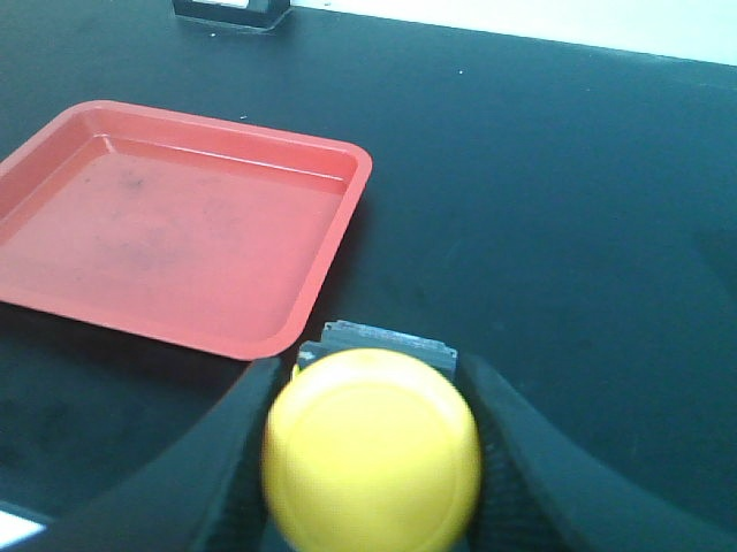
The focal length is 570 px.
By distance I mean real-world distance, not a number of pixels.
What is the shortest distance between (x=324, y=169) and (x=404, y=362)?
0.481 m

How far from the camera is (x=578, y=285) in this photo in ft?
1.575

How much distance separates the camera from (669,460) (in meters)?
0.375

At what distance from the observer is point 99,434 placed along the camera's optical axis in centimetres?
38.0

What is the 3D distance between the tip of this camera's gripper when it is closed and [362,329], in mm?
21

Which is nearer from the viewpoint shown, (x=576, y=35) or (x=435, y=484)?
(x=435, y=484)

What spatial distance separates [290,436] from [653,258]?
0.487m

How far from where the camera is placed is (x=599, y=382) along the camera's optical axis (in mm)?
415

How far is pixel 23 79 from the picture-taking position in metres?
0.699

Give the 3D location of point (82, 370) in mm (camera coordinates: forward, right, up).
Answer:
(412, -205, -82)

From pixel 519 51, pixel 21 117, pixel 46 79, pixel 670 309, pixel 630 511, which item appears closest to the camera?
pixel 630 511

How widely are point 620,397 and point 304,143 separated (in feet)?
1.174

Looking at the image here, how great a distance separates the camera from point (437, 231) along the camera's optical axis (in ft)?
1.715

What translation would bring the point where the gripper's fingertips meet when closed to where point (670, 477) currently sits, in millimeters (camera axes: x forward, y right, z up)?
(246, 193, -111)

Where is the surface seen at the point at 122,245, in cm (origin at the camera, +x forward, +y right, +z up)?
(49.7, -21.3, 1.1)

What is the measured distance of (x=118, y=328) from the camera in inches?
15.89

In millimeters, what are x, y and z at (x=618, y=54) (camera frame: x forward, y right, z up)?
(771, 337, 274)

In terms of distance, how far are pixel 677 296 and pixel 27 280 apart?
533 millimetres

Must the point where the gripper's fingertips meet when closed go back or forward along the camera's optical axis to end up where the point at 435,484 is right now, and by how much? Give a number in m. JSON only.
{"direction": "back", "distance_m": 0.026}

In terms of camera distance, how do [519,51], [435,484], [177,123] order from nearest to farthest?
[435,484] → [177,123] → [519,51]

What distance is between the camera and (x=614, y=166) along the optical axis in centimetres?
59.8

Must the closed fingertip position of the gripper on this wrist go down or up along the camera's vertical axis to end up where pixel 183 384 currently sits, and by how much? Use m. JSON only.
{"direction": "down", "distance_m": 0.060}

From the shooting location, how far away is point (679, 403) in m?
0.404

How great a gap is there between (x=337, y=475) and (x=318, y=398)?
0.043 feet

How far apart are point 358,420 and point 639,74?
0.777m

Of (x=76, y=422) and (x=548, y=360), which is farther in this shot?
(x=548, y=360)

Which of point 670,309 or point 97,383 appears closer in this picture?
point 97,383
